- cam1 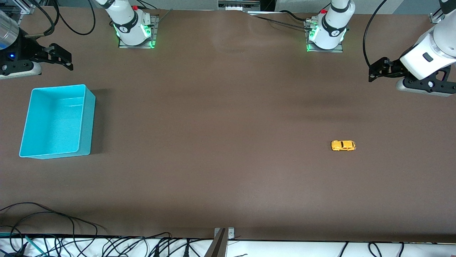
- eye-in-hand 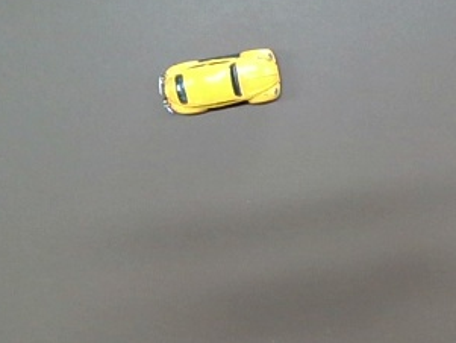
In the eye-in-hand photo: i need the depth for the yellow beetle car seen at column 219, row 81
0.518 meters.

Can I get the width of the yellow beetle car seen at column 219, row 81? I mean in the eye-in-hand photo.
0.042 meters.

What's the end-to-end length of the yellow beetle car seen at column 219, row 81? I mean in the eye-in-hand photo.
0.108 meters.

